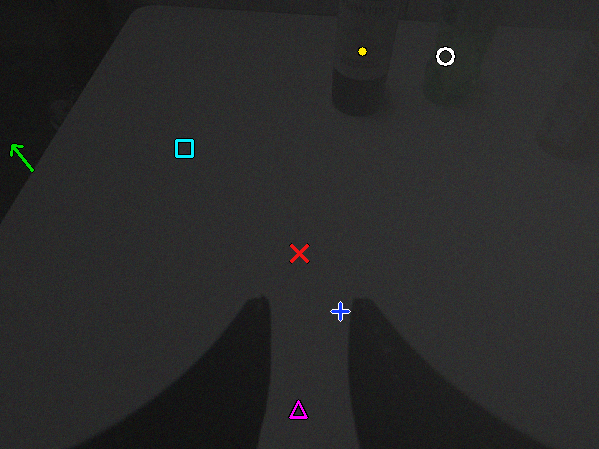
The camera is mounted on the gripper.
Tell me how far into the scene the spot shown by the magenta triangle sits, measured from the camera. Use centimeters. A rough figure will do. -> Roughly 32 cm
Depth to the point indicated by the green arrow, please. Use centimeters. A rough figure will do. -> Roughly 156 cm
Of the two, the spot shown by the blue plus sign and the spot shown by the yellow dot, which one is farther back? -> The spot shown by the yellow dot
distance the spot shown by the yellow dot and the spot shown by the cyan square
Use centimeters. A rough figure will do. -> Roughly 21 cm
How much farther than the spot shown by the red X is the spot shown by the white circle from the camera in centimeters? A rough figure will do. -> Roughly 10 cm
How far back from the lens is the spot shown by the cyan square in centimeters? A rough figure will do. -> Roughly 50 cm
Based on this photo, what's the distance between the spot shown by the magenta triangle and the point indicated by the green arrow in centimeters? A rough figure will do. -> Roughly 162 cm
